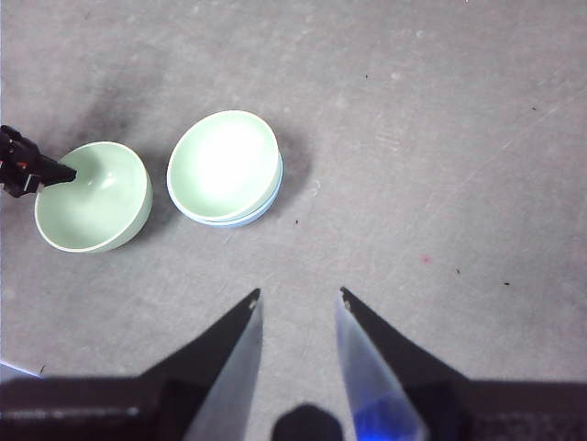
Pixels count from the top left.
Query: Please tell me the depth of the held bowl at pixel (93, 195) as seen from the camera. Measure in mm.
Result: That's 536 millimeters.
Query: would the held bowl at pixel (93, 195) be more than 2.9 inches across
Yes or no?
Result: yes
